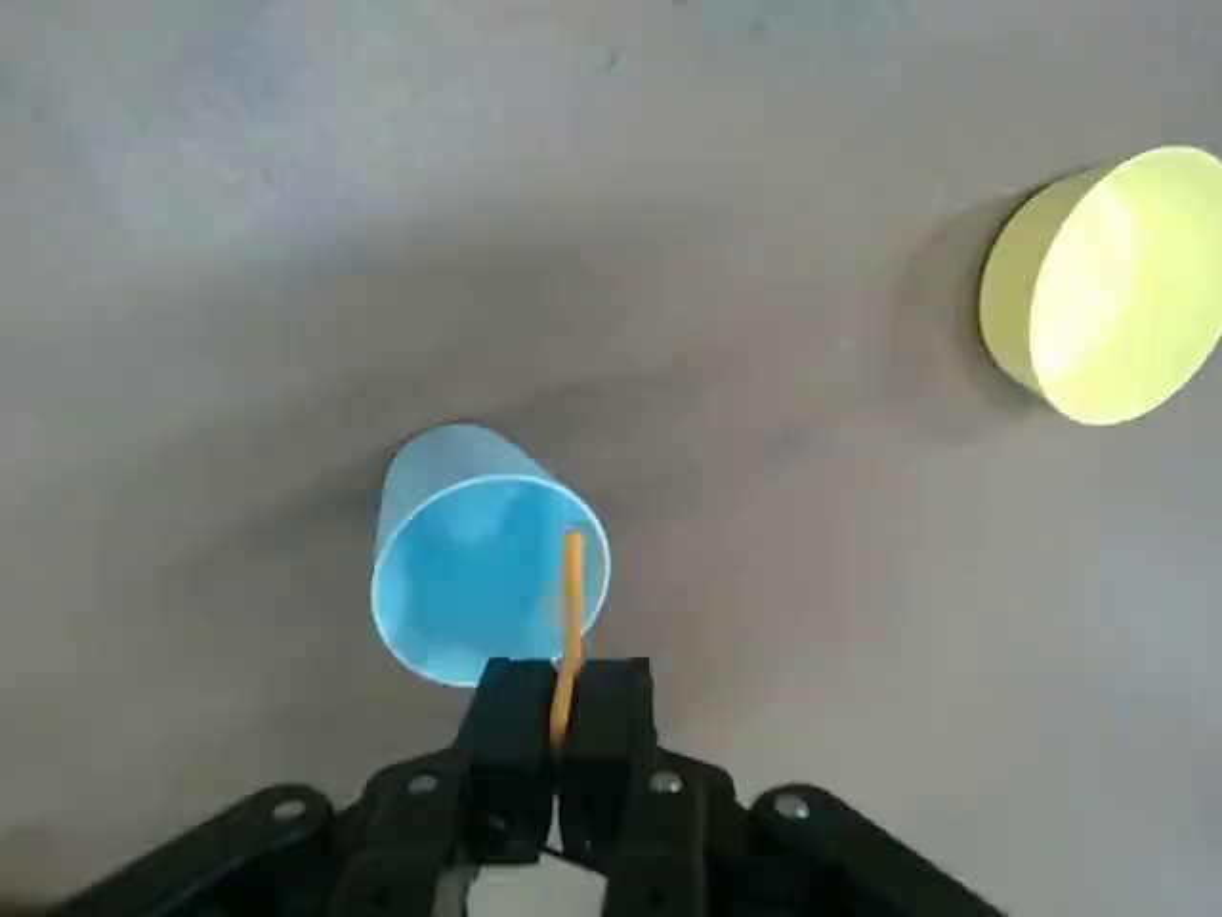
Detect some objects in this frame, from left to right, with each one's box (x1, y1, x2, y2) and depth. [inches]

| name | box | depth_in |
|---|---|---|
| blue cup | [370, 424, 611, 686] | 11.7 |
| yellow cup | [980, 147, 1222, 424] | 14.4 |

